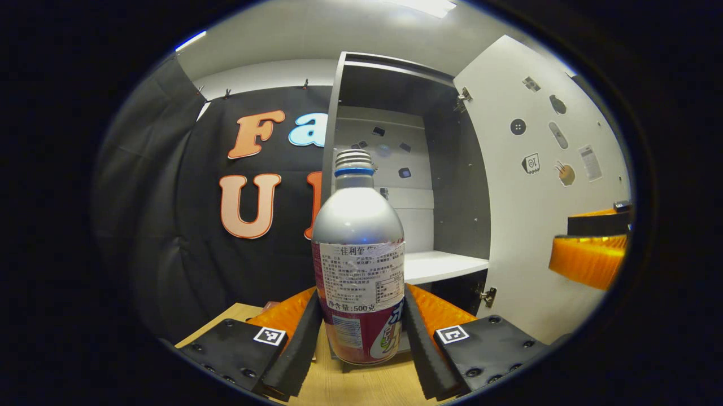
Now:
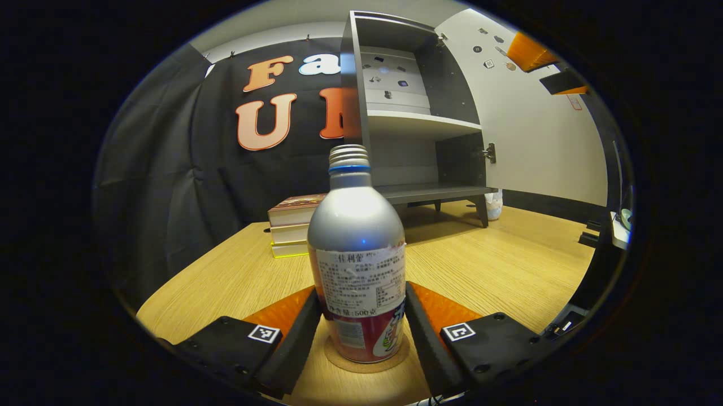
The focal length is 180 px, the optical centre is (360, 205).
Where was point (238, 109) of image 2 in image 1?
[222, 181]
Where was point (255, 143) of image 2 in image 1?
[238, 229]
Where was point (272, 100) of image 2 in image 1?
[255, 179]
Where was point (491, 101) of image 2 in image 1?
[514, 232]
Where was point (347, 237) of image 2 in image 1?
moved
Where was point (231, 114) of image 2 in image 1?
[216, 184]
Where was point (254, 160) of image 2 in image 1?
[238, 246]
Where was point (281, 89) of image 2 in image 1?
[266, 163]
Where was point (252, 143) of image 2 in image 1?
[235, 228]
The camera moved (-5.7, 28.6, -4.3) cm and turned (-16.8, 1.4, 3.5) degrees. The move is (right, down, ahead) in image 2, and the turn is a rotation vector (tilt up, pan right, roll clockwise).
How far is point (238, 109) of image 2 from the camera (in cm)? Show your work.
In image 1: (222, 181)
Lens distortion: too large to triangulate
Depth ≈ 63.3 cm
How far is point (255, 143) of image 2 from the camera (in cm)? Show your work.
In image 1: (238, 229)
Lens distortion: too large to triangulate
Depth ≈ 69.0 cm
